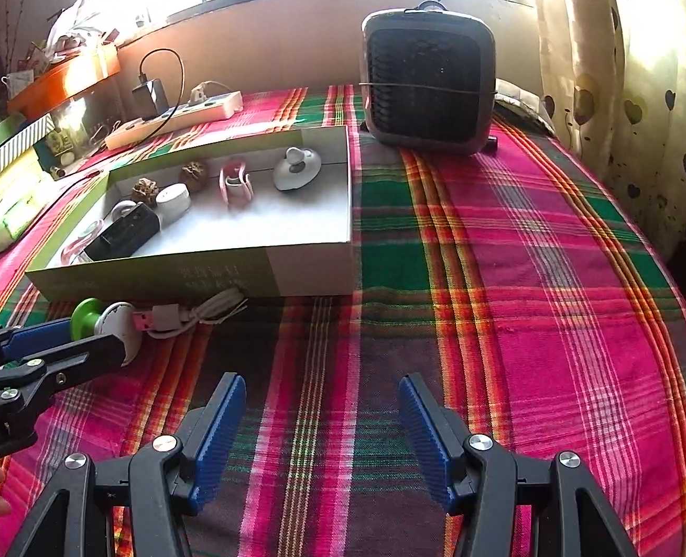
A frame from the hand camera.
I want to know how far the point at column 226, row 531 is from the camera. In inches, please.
3.5
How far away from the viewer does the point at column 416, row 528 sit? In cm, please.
8.8
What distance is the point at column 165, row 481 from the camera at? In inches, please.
2.2
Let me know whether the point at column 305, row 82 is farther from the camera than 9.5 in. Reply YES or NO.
YES
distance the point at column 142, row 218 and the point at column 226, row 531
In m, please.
0.206
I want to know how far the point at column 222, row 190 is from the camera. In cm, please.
21.9
